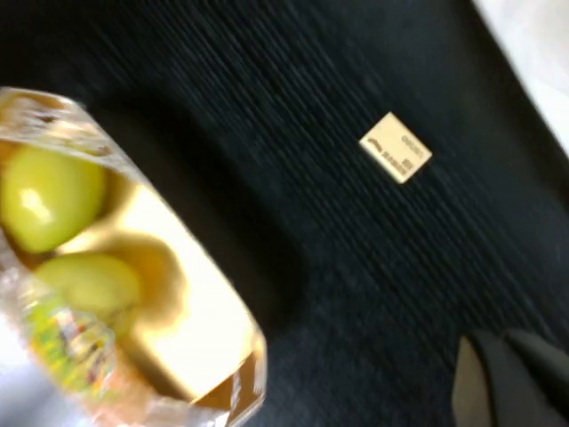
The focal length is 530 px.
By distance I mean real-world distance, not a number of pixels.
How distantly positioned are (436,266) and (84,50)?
23.1cm

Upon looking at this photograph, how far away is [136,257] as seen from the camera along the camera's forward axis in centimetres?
30.7

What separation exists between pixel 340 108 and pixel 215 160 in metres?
0.076

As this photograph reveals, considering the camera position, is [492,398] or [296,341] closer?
[492,398]

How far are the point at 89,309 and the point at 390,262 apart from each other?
0.548ft

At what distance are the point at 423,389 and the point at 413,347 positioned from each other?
0.027 metres

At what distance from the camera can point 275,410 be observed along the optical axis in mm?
324

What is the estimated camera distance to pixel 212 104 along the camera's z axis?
30.0 cm

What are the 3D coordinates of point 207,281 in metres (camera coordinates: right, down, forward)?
(-0.040, 0.036, 0.308)

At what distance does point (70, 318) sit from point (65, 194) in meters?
0.064

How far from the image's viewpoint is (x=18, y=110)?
0.924 ft

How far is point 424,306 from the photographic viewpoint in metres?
0.311

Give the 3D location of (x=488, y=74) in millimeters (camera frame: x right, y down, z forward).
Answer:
(115, -79, 293)

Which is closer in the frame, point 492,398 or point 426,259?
point 492,398

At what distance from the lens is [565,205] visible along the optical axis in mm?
302

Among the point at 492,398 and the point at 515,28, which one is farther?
the point at 515,28

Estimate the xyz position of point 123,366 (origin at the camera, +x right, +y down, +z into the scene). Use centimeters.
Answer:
(-8.5, 8.1, 29.7)

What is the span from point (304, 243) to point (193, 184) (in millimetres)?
72

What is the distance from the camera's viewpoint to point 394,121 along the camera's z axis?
0.296 meters

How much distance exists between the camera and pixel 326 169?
302mm

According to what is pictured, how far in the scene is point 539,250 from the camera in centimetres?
31.0
